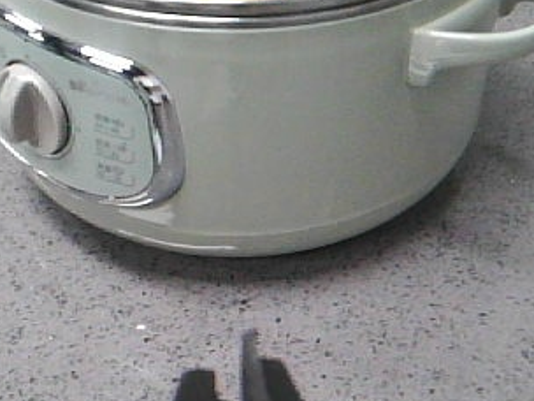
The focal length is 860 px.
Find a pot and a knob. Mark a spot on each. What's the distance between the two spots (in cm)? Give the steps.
Pot: pixel (238, 127), depth ~ 32.7 cm
Knob: pixel (32, 115), depth ~ 34.7 cm
Gap in the image plane ~ 8.2 cm
Depth gap = 34.7 - 32.7 = 2.0 cm
Straight-line distance = sqrt(gap in the image plane**2 + depth gap**2) = sqrt(8.2**2 + 2.0**2) = 8.4 cm
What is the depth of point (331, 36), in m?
0.310
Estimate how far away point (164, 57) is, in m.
0.311
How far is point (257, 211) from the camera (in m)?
0.354
